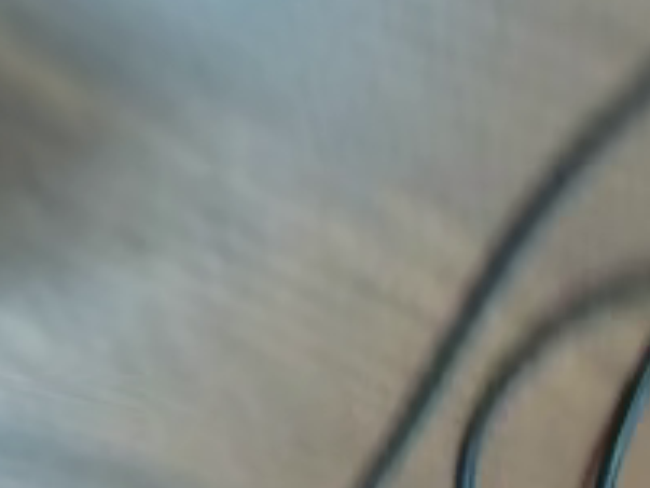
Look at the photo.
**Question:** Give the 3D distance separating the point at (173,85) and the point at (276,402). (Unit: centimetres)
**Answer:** About 7.6 centimetres

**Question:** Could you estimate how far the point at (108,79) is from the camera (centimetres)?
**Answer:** About 19.5 centimetres

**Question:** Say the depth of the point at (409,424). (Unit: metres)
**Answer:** About 0.253 metres

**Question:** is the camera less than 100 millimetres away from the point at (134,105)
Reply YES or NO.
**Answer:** NO

